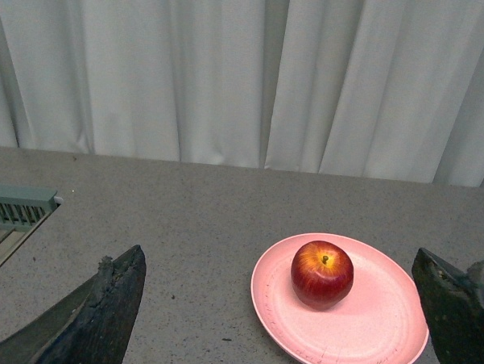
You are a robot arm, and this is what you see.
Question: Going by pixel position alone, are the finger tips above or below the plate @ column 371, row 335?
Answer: In the photo, the finger tips are above the plate @ column 371, row 335.

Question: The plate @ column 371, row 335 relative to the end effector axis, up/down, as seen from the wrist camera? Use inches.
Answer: Go 10.8 inches down.

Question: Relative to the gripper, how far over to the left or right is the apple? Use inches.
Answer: Roughly 3.2 inches right for the apple.

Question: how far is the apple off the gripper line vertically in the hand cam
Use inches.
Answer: Should be 8.0 inches down.

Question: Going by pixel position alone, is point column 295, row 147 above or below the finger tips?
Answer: In the picture, point column 295, row 147 is above the finger tips.

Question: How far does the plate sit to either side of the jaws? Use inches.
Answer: Close to 5.7 inches right.

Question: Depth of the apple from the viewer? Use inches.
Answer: Close to 15.4 inches.

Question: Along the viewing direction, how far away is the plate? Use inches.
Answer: 15.5 inches, roughly.

